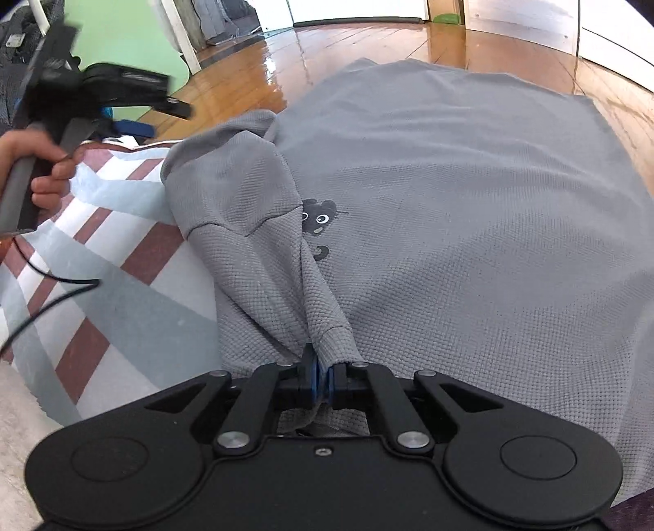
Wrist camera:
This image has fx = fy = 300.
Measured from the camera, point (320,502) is 0.041 m away.
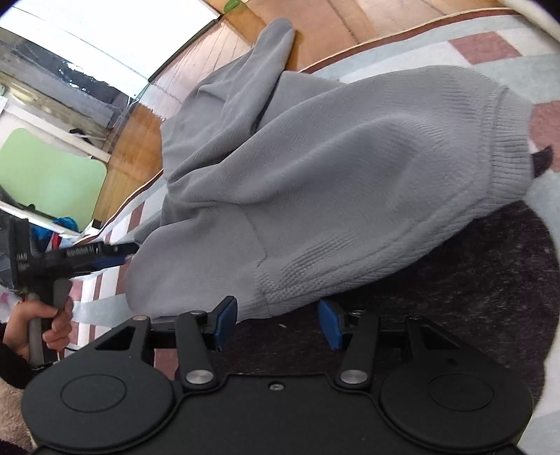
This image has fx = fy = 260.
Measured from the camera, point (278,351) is 0.173 m away.
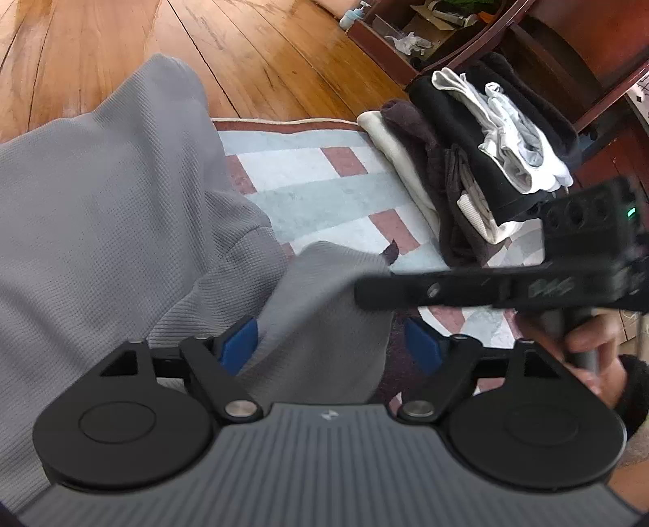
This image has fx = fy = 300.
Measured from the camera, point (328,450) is 0.050 m away.
